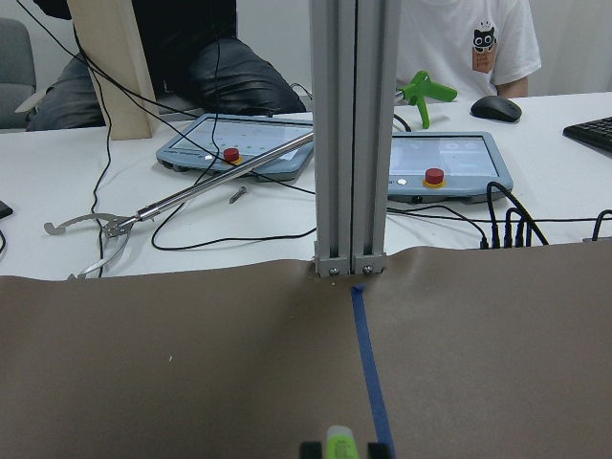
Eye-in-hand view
[request] Looking at this photo, what's the depth of point (141, 288)? No need to be exact. Write numbers in words.
[reply] seventeen inches
[request] Of point (550, 241) and point (237, 273), which has the smaller depth?
[reply] point (237, 273)
[request] From point (141, 288), how far is point (237, 273)? No need to be exact. Write numbers in words.
[reply] four inches
[request] I want to know how far point (397, 202) is from the camera. No need to be exact. Write numbers in words.
[reply] twenty-nine inches
